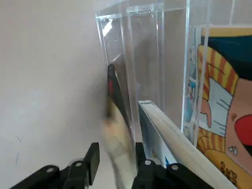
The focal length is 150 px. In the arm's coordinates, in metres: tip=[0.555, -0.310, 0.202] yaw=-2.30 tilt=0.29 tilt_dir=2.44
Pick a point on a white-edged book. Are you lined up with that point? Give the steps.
White-edged book: pixel (169, 134)
Spot straight below the gripper: (118, 139)
Error right in the picture ≈ 0.056 m
Error up in the picture ≈ 0.005 m
Picture right, in the arm's axes = (cos(yaw), sin(yaw)) = (cos(-2.30), sin(-2.30)) = (-0.666, -0.746)
Picture up, in the arm's axes = (-sin(yaw), cos(yaw)) = (0.746, -0.666)
Move = error right * picture right + error up * picture up = 0.056 * (-0.666, -0.746) + 0.005 * (0.746, -0.666) = (-0.034, -0.045) m
Target = tip + move = (0.555, -0.310) + (-0.034, -0.045) = (0.521, -0.355) m
Length of the move = sqrt((-0.034)^2 + (-0.045)^2) = 0.056 m
Lined up (within 0.02 m)? 0.056 >= 0.02, so no
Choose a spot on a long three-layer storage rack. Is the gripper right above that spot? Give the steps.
Long three-layer storage rack: pixel (130, 23)
Spot straight below the gripper: (118, 139)
Error right in the picture ≈ 0.017 m
Error up in the picture ≈ 0.122 m
Picture right, in the arm's axes = (cos(yaw), sin(yaw)) = (cos(-2.30), sin(-2.30)) = (-0.666, -0.746)
Picture up, in the arm's axes = (-sin(yaw), cos(yaw)) = (0.746, -0.666)
Move = error right * picture right + error up * picture up = 0.017 * (-0.666, -0.746) + 0.122 * (0.746, -0.666) = (0.080, -0.094) m
Target = tip + move = (0.555, -0.310) + (0.080, -0.094) = (0.635, -0.404) m
Length of the move = sqrt(0.080^2 + (-0.094)^2) = 0.123 m
Lined up (within 0.02 m)? 0.123 >= 0.02, so no
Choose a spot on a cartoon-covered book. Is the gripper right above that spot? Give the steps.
Cartoon-covered book: pixel (220, 98)
Spot straight below the gripper: (118, 139)
Error right in the picture ≈ 0.081 m
Error up in the picture ≈ 0.063 m
Picture right, in the arm's axes = (cos(yaw), sin(yaw)) = (cos(-2.30), sin(-2.30)) = (-0.666, -0.746)
Picture up, in the arm's axes = (-sin(yaw), cos(yaw)) = (0.746, -0.666)
Move = error right * picture right + error up * picture up = 0.081 * (-0.666, -0.746) + 0.063 * (0.746, -0.666) = (-0.007, -0.102) m
Target = tip + move = (0.555, -0.310) + (-0.007, -0.102) = (0.548, -0.412) m
Length of the move = sqrt((-0.007)^2 + (-0.102)^2) = 0.102 m
Lined up (within 0.02 m)? 0.102 >= 0.02, so no
